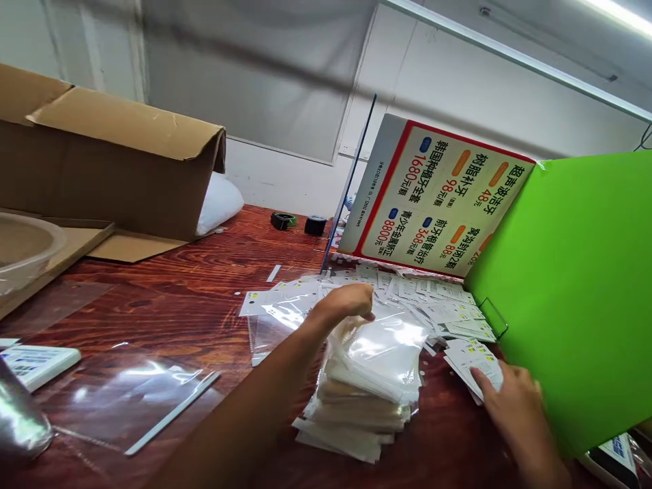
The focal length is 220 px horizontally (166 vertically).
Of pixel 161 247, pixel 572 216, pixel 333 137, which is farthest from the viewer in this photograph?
pixel 333 137

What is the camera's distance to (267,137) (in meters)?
1.870

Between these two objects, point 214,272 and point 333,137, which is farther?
point 333,137

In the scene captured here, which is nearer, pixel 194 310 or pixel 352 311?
pixel 352 311

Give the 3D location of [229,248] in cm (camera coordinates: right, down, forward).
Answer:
(-28.6, 1.5, 82.1)

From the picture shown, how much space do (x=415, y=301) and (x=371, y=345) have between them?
0.959 ft

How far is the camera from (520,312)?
0.435 m

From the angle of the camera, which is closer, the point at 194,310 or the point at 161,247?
the point at 194,310

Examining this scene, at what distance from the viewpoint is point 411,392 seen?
27.3 centimetres

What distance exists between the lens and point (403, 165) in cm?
61.1

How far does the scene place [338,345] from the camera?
1.137ft

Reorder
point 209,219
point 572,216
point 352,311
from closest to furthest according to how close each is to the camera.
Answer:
point 352,311, point 572,216, point 209,219

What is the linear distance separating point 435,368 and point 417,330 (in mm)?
121

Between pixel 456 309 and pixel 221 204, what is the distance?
90.4cm

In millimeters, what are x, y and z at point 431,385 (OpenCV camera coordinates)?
(193, 350, 366)

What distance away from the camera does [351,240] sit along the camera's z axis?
81.9 centimetres

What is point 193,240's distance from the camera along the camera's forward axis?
0.845 metres

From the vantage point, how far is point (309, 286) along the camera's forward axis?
630mm

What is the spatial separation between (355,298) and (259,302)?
310 mm

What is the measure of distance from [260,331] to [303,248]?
1.583ft

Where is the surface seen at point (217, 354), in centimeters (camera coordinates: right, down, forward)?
(-16.6, 24.1, 42.9)

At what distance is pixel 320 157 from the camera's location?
183.6 centimetres

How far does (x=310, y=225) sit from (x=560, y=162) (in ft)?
3.096
